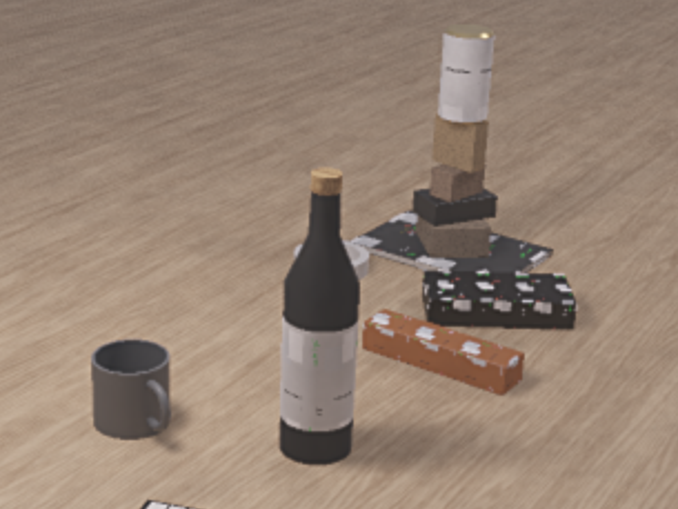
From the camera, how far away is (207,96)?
102.07 inches

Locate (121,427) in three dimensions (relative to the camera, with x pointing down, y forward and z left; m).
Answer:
(0.179, 1.426, 0.225)

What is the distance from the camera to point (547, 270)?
6.221ft

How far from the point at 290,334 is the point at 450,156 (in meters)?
0.60

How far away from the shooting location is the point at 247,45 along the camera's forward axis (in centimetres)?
295.8

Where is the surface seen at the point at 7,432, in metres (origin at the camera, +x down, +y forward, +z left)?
(0.185, 1.436, 0.344)

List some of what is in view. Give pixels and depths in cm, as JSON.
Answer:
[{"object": "mug", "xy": [132, 396], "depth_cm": 141.2}, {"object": "can", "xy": [465, 74], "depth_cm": 181.0}, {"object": "box", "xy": [499, 301], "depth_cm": 170.3}]

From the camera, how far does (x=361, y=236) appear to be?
195.2cm

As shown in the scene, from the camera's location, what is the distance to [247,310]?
5.695 feet

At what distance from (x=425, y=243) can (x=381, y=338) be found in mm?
321

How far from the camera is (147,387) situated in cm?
141.1

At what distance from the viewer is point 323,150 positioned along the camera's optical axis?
91.81 inches

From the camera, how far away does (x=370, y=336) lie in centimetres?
163.6
